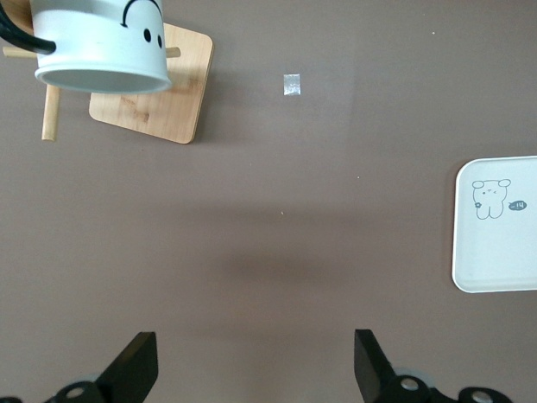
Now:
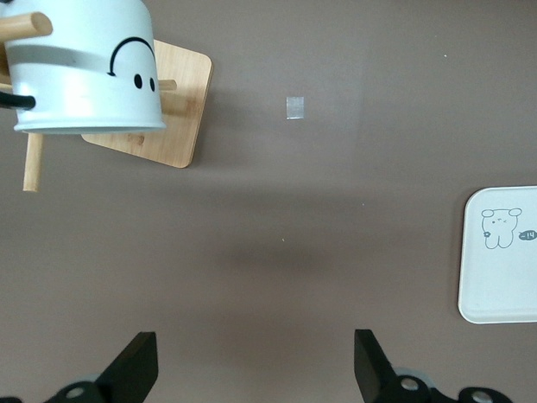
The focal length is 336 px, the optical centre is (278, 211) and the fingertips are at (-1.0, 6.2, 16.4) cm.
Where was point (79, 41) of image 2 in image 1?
out of view
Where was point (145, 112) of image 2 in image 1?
[153, 64]
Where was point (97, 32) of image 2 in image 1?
out of view
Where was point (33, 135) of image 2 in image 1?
[51, 87]
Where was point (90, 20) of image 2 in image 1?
out of view
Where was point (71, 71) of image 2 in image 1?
[88, 17]
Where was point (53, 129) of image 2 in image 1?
[69, 76]
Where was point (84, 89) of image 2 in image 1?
[99, 36]
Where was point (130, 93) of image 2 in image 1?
[140, 45]
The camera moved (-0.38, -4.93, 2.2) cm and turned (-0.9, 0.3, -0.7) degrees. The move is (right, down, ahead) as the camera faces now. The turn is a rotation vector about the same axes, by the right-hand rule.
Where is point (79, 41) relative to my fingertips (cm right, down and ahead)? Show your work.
In image 1: out of view, so can't triangulate
Depth ≈ 18.8 cm
Right of the camera ≈ -11.3 cm
Down from the camera ≈ -9.6 cm
Offset = (right, down, depth) − fingertips = (-11.3, -9.6, 18.8) − (-1.0, 6.2, 16.4) = (-10.3, -15.8, 2.4) cm
Between the fingers? no
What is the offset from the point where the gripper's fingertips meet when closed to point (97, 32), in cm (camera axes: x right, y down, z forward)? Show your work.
In image 1: out of view, so can't triangulate
Depth ≈ 19.2 cm
Right of the camera ≈ -10.5 cm
Down from the camera ≈ -10.4 cm
Offset = (right, down, depth) − fingertips = (-10.5, -10.4, 19.2) − (-1.0, 6.2, 16.4) = (-9.5, -16.6, 2.8) cm
Between the fingers? no
